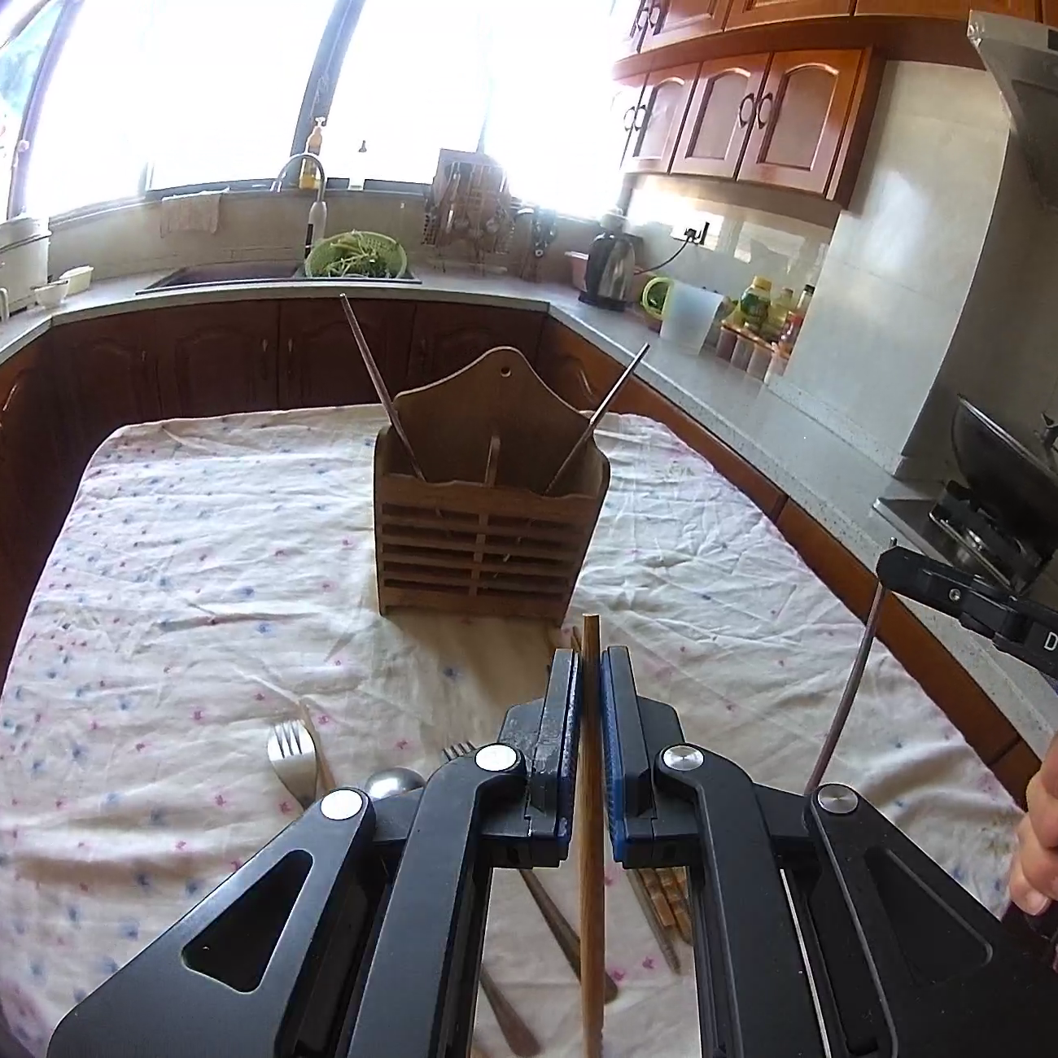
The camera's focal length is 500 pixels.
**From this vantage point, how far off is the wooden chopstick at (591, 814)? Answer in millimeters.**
~107 millimeters.

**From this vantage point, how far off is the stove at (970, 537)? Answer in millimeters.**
~596 millimeters.

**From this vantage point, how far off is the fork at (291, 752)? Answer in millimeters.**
~227 millimeters.

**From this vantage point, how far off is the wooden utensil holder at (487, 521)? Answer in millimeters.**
~315 millimeters.

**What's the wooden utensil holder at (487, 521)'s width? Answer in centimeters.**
~14.5 centimeters.

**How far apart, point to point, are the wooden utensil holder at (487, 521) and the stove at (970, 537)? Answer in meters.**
~0.705 meters.

